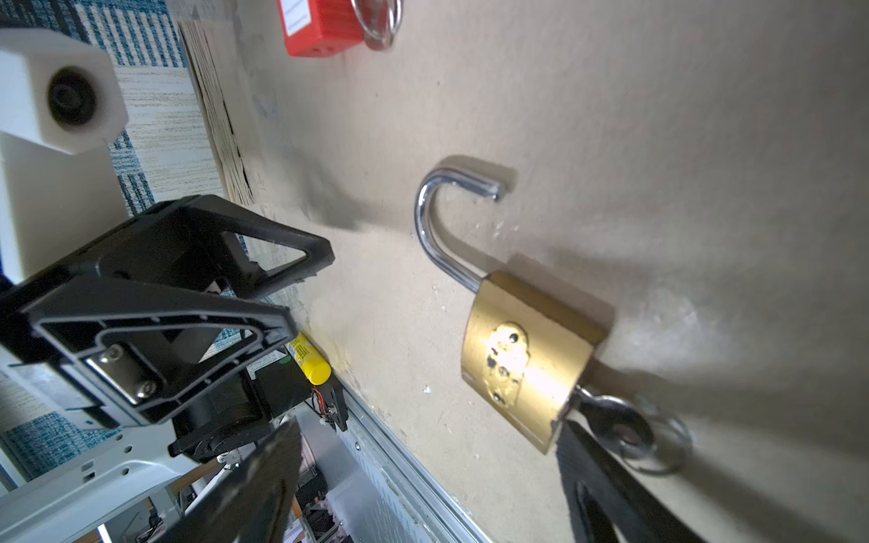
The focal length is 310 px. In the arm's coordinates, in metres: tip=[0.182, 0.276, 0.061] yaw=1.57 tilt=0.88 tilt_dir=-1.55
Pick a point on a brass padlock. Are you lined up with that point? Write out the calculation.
Brass padlock: at (527, 356)
Going straight down, the gripper lands at: (482, 395)
Gap right in the picture ≈ 0.013 m
Gap up in the picture ≈ 0.025 m
Picture right, in the arm's axes = (cos(yaw), sin(yaw)) = (cos(1.57), sin(1.57)) = (0.001, 1.000)
Picture up, in the arm's axes = (-sin(yaw), cos(yaw)) = (-1.000, 0.001)
Move = gap right * picture right + gap up * picture up = 0.013 * (0.001, 1.000) + 0.025 * (-1.000, 0.001) = (-0.025, 0.013) m
Goal = tip + move = (0.182, 0.276) + (-0.025, 0.013) = (0.157, 0.289) m
Distance to move = sqrt((-0.025)^2 + 0.013^2) = 0.028 m
Lined up (within 0.02 m)? 0.028 >= 0.02, so no
